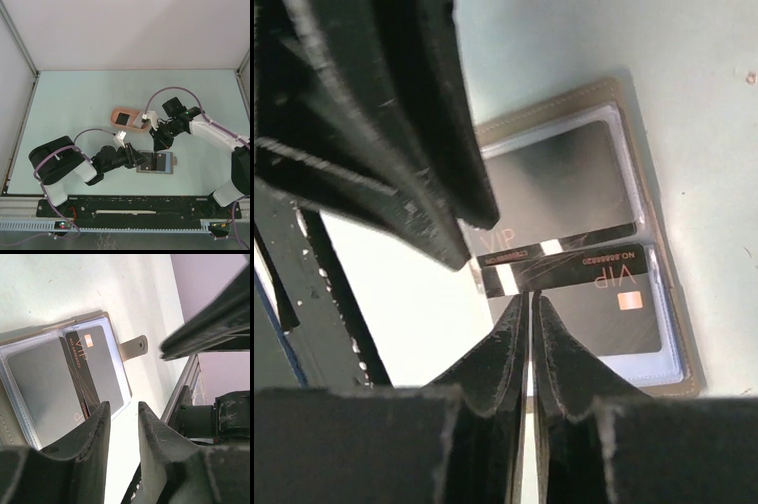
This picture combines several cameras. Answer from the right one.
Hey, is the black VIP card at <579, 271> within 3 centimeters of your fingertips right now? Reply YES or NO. NO
